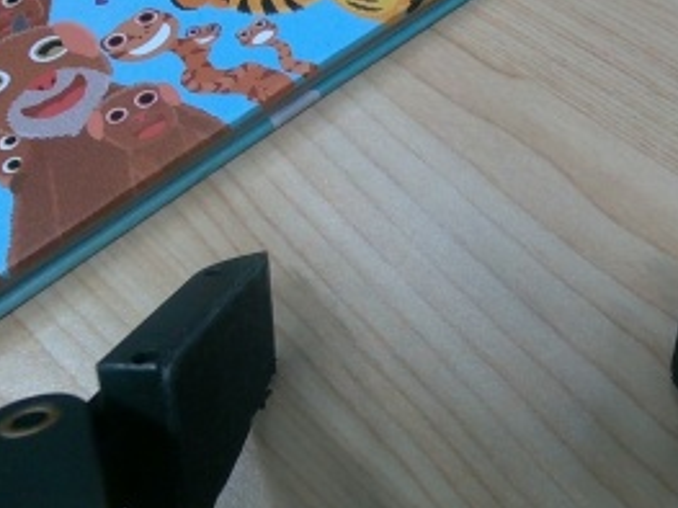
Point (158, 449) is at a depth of 0.07 metres.
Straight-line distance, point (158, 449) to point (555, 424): 0.07 metres.
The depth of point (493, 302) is 0.11 metres.
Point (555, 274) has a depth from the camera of 0.11 metres.
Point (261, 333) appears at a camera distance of 0.09 metres.
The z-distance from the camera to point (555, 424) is 0.10 metres.
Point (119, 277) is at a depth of 0.12 metres.
